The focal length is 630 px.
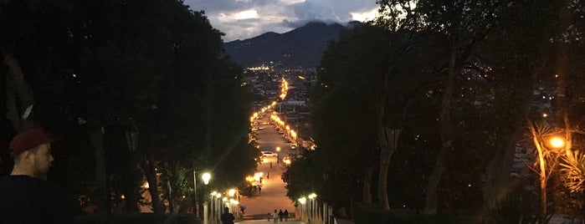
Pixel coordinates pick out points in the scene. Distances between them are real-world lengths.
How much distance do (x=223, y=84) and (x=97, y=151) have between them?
15360 mm

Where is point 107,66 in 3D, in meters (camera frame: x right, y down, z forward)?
(-4.30, -1.06, 14.72)

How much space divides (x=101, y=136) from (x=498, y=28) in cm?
1028

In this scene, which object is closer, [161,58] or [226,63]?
[161,58]

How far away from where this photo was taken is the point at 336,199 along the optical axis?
127ft

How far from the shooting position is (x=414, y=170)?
88.0 ft

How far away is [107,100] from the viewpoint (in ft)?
48.5

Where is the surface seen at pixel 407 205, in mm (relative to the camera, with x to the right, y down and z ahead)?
(5235, 4229, 28703)

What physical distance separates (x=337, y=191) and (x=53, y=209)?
34856 millimetres

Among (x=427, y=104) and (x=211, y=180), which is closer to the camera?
(x=427, y=104)

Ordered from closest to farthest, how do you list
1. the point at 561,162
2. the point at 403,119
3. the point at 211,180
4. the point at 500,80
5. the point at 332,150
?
the point at 500,80 < the point at 561,162 < the point at 403,119 < the point at 332,150 < the point at 211,180

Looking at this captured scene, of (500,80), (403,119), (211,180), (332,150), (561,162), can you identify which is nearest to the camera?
(500,80)

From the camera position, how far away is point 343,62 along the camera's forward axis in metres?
21.7

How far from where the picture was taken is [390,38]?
61.4ft

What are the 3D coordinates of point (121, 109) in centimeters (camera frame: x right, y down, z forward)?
(-410, -7, 1521)

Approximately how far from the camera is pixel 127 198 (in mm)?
23062

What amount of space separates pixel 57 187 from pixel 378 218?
44.2 ft

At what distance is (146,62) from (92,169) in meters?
6.56

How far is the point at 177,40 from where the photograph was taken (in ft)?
75.5

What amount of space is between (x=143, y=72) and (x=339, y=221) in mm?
20489

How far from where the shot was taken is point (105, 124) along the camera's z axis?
1576 centimetres

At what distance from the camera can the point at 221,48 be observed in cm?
2747

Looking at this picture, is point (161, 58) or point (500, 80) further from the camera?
point (161, 58)
